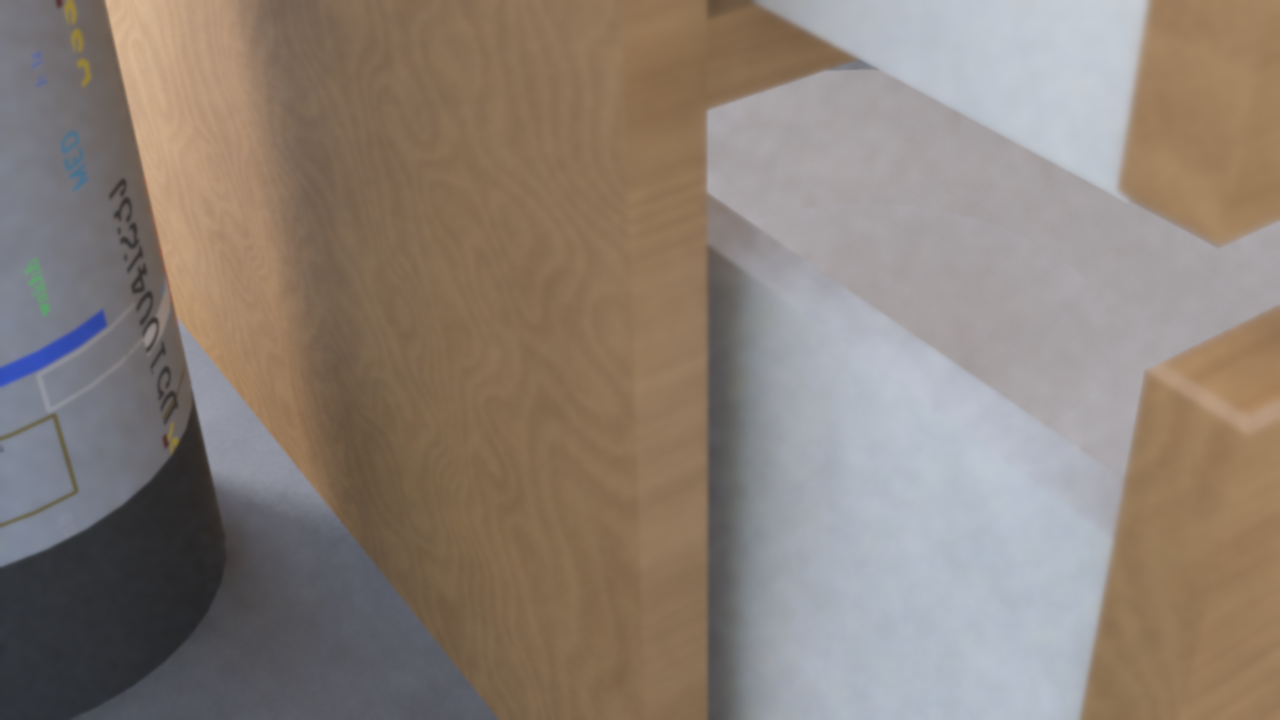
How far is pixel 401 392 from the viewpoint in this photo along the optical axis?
0.289 metres

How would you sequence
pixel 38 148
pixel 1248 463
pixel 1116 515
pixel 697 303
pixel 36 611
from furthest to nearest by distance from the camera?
pixel 36 611 > pixel 38 148 > pixel 697 303 > pixel 1116 515 > pixel 1248 463

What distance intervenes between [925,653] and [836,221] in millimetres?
217

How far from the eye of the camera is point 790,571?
0.232 metres

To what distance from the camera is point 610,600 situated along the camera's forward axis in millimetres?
240

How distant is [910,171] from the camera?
0.424 meters

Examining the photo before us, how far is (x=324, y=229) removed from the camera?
29.4cm

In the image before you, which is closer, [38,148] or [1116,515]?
[1116,515]

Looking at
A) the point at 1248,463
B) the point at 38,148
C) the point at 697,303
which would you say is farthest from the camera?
the point at 38,148

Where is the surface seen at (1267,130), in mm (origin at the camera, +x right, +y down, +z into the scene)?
(52, -19, 137)

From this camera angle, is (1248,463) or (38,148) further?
(38,148)

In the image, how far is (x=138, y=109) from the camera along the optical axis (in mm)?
378

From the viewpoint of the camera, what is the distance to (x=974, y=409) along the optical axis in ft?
0.620

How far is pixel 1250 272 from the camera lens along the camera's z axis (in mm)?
364

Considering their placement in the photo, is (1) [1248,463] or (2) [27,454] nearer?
(1) [1248,463]

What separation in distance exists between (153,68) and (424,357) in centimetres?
12.4

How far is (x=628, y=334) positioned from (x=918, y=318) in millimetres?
184

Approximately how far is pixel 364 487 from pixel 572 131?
147 millimetres

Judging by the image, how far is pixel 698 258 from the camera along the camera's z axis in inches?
8.06

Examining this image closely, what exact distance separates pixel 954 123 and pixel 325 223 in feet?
0.648

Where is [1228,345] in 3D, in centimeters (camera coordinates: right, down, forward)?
(5.6, -0.1, 15.6)

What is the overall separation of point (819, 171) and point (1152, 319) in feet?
0.319

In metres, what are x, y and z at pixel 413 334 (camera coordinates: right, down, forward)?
(-0.037, -0.004, 0.273)
